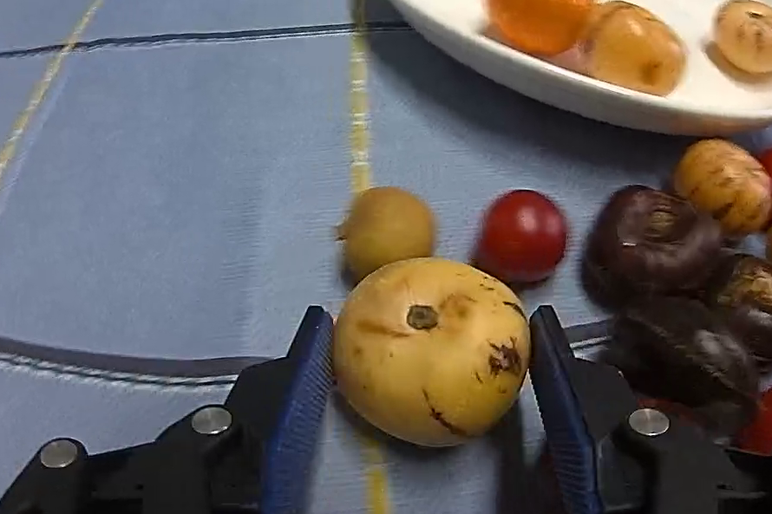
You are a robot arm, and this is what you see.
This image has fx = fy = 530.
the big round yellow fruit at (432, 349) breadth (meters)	0.044
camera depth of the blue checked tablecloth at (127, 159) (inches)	7.1
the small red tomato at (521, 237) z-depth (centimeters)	14.7
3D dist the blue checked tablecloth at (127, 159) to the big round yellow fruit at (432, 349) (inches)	5.7
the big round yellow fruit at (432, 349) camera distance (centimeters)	10.5
